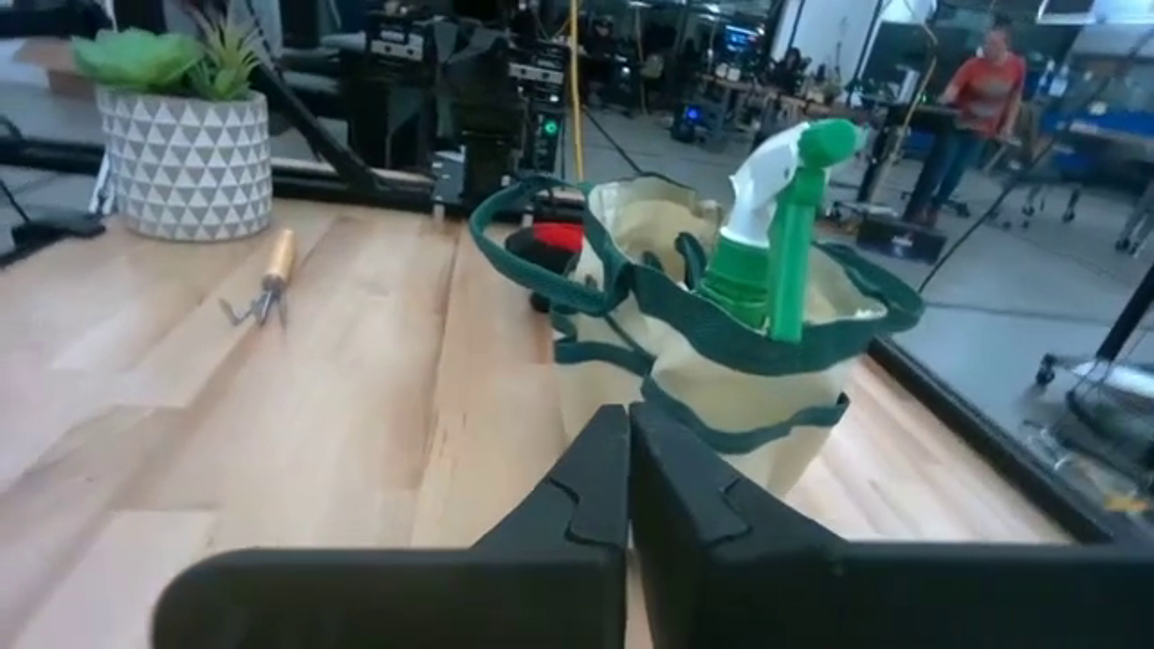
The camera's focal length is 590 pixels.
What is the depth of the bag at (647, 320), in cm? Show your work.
Real size ≈ 16.6 cm
Edge pixels: (491, 262), (842, 394)
Size in pixels = √((842 − 491)² + (394 − 262)²) = 375 px
Distance from the camera = focal length × real size / size in pixels = 590 × 16.6 / 375 = 26.1 cm
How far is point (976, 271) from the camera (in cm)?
403.0
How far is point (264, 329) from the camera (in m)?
0.426
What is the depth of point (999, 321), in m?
3.201
